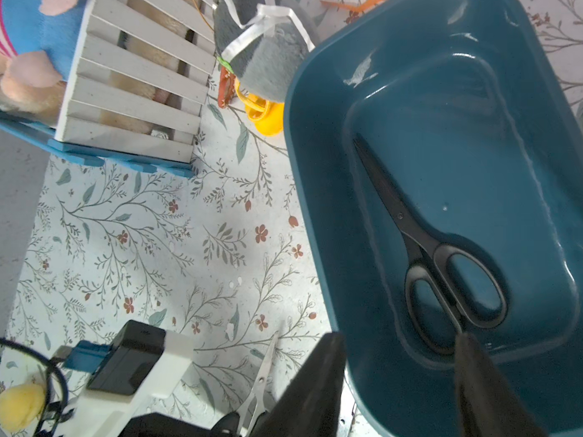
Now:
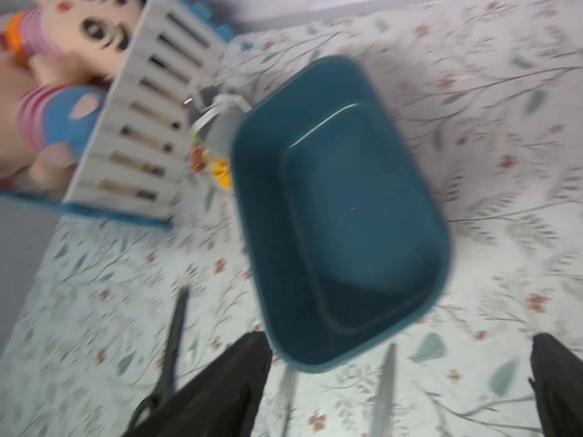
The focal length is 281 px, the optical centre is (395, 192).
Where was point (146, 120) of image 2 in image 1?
[149, 25]
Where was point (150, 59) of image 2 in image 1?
out of view
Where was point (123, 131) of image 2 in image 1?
[121, 43]
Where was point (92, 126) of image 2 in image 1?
[75, 31]
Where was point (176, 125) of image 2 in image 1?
[191, 35]
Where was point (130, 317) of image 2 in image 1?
[156, 270]
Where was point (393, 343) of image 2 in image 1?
hidden
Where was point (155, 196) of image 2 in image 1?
[172, 132]
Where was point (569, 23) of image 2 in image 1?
out of view
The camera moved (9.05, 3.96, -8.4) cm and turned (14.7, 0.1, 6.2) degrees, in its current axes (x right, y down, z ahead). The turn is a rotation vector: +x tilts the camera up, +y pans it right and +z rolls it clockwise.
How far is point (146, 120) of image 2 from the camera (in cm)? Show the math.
Match in image 1: (149, 25)
Lens distortion: small, but non-square pixels can throw off triangulation
Estimated depth ≈ 37.9 cm
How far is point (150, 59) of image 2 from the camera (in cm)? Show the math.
Match in image 1: out of view, so can't triangulate
Estimated depth ≈ 38.2 cm
